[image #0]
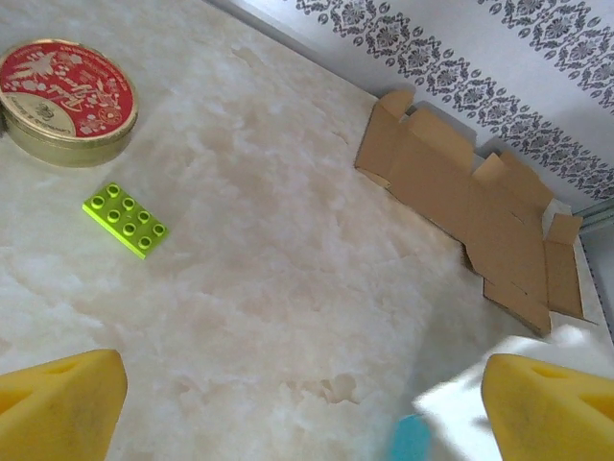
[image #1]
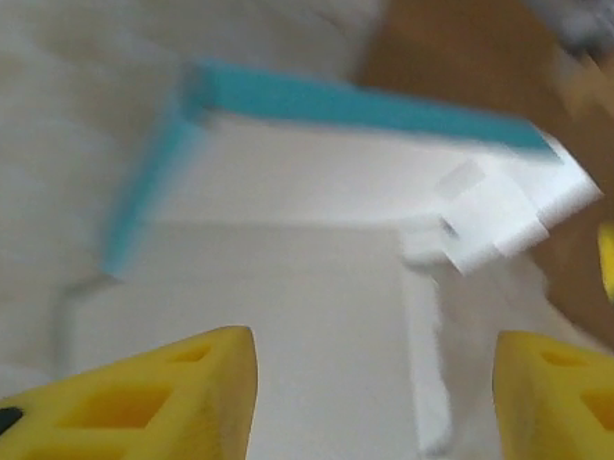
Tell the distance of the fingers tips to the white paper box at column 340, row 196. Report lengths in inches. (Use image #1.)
8.7
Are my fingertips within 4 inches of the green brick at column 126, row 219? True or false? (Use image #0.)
false
